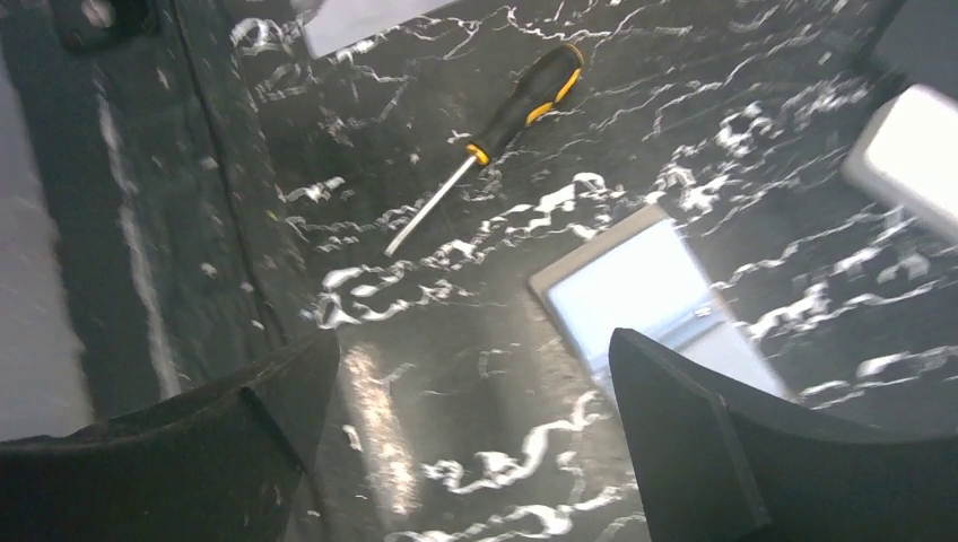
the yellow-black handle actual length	10.2 cm
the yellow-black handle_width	2.4 cm
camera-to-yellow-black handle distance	32.8 cm
